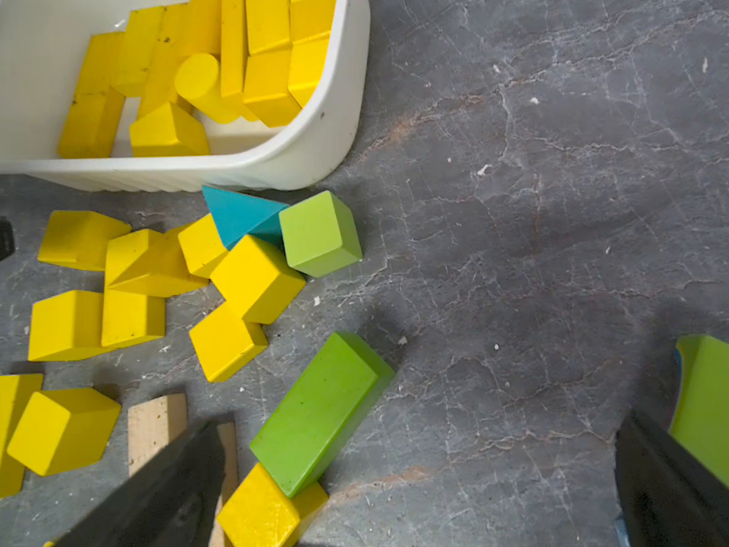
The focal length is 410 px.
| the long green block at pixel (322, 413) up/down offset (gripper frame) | Down: 6.7 centimetres. |
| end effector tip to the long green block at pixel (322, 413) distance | 10.2 centimetres. |
